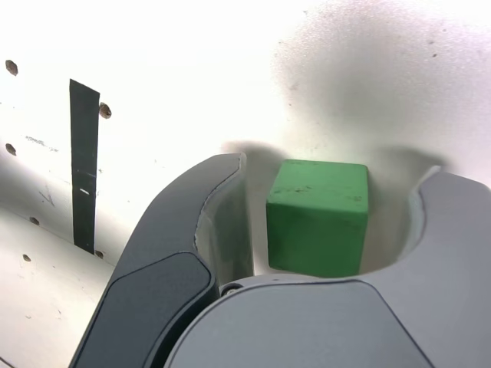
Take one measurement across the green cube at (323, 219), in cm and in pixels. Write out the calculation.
Actual span ~ 4.0 cm
Endpoints: (266, 215), (367, 222)
Span in the image = sqrt((367 - 266)**2 + (222 - 215)**2) = 101 px
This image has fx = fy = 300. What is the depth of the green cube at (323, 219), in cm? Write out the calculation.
Distance = focal length * actual span / span in the image = 300 * 4.0 / 101 = 11.9 cm
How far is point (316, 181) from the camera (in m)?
0.134
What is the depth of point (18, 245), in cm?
28.8
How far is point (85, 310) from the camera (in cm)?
31.7
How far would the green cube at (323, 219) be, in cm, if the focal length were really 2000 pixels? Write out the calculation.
Distance = focal length * actual span / span in the image = 2000 * 4.0 / 101 = 79.2 cm
